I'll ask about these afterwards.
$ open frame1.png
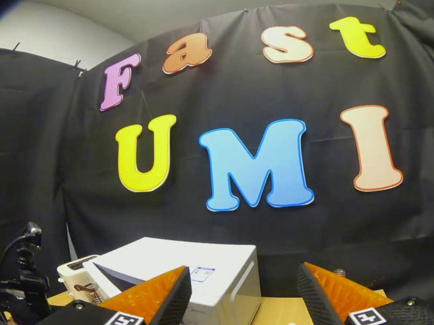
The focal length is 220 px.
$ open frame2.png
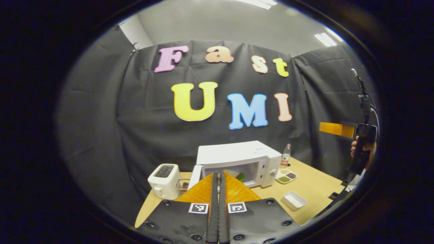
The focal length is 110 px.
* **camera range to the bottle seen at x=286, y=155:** 677 mm.
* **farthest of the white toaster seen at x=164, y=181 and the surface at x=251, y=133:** The surface at x=251, y=133.
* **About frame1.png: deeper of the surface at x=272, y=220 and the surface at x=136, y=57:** The surface at x=136, y=57.
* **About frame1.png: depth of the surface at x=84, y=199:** 869 mm.
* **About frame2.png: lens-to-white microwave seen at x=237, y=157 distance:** 505 mm.
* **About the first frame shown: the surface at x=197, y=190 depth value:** 686 mm.
